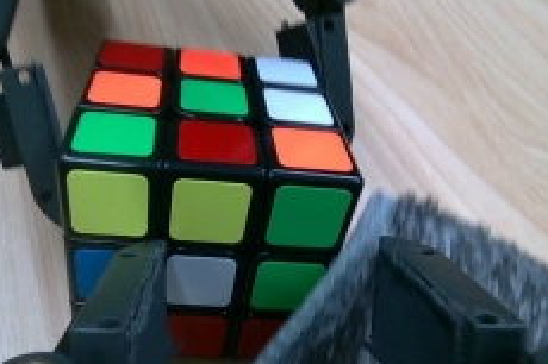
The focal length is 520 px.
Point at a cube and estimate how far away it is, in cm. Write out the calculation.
Pixel: (205, 193)
Edges: (62, 190), (350, 217)
Span in the image = sqrt((350 - 62)**2 + (217 - 190)**2) = 289 px
Actual span ~ 5.1 cm
Depth = focal length * actual span / span in the image = 520 * 5.1 / 289 = 9.2 cm
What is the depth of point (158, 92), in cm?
10.1
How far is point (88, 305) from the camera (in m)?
0.072
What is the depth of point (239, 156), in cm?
8.9
